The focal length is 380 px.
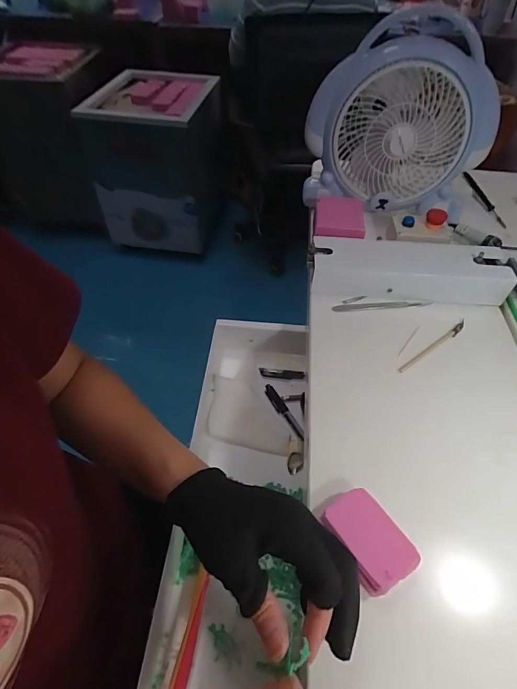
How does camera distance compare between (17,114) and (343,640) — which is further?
(17,114)

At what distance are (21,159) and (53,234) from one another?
32.5cm

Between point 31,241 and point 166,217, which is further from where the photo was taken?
point 31,241

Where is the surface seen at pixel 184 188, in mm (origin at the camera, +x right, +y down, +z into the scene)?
(-282, -599, 1450)

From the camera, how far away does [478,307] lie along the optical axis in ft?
1.66

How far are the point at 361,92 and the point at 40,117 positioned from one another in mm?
1392

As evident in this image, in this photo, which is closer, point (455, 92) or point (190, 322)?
point (455, 92)

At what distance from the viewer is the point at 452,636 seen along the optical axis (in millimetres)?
572

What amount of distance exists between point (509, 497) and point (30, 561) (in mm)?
629

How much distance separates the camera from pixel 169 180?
1.44 meters

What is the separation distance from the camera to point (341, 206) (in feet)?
1.94

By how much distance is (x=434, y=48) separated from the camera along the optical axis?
19.41 inches

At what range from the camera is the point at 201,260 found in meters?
1.71

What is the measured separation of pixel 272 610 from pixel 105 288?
185.3cm

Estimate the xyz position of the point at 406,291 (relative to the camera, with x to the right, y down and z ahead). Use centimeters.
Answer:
(19.8, -7.1, 50.4)

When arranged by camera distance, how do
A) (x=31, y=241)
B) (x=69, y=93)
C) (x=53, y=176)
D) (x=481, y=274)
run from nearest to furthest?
(x=481, y=274)
(x=69, y=93)
(x=53, y=176)
(x=31, y=241)

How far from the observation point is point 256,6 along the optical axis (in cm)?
119.6

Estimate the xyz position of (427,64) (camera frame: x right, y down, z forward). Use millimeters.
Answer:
(226, -375, 506)

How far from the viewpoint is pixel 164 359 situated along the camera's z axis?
1944 millimetres

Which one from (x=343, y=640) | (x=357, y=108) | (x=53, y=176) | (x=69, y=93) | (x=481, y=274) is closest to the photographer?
(x=343, y=640)

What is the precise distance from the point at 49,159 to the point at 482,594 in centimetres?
187.1

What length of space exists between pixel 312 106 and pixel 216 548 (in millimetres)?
605

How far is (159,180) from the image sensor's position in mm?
1444
